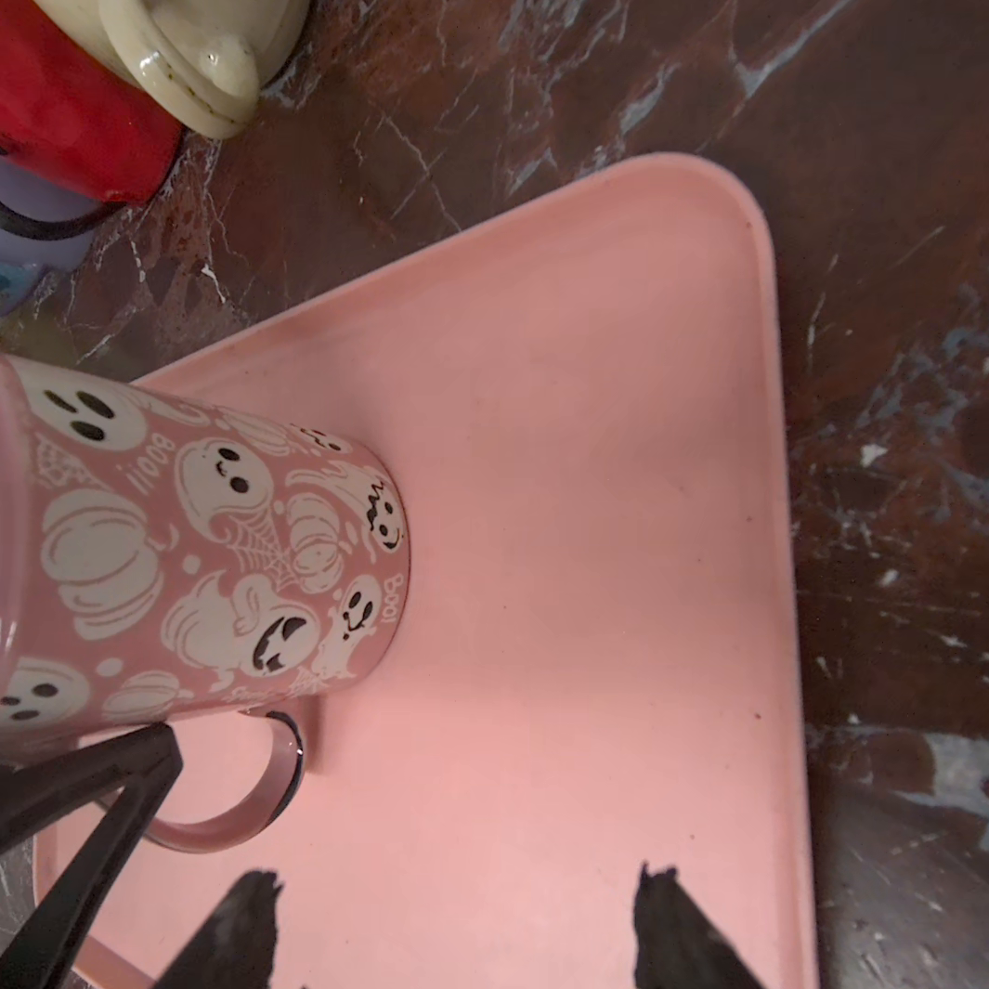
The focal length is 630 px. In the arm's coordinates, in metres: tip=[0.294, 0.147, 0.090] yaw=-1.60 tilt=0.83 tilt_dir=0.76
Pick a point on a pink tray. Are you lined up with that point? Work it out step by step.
Pink tray: pixel (541, 462)
Going straight down, the gripper lands at: (645, 783)
Error right in the picture ≈ -0.028 m
Error up in the picture ≈ 0.079 m
Picture right, in the arm's axes = (cos(yaw), sin(yaw)) = (cos(-1.60), sin(-1.60)) = (-0.029, -1.000)
Picture up, in the arm's axes = (-sin(yaw), cos(yaw)) = (1.000, -0.029)
Move = error right × picture right + error up × picture up = -0.028 × (-0.029, -1.000) + 0.079 × (1.000, -0.029) = (0.080, 0.026) m
Goal = tip + move = (0.294, 0.147) + (0.080, 0.026) = (0.374, 0.173) m
Distance to move = √(0.080² + 0.026²) = 0.084 m
Lined up (within 0.02 m)? 0.084 ≥ 0.02, so no
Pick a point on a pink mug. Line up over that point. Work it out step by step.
Pink mug: pixel (175, 540)
Going straight down, the gripper lands at: (645, 783)
Error right in the picture ≈ -0.075 m
Error up in the picture ≈ 0.055 m
Picture right, in the arm's axes = (cos(yaw), sin(yaw)) = (cos(-1.60), sin(-1.60)) = (-0.029, -1.000)
Picture up, in the arm's axes = (-sin(yaw), cos(yaw)) = (1.000, -0.029)
Move = error right × picture right + error up × picture up = -0.075 × (-0.029, -1.000) + 0.055 × (1.000, -0.029) = (0.057, 0.073) m
Goal = tip + move = (0.294, 0.147) + (0.057, 0.073) = (0.351, 0.220) m
Distance to move = √(0.057² + 0.073²) = 0.093 m
Lined up before moving (within 0.02 m)? 0.093 ≥ 0.02, so no
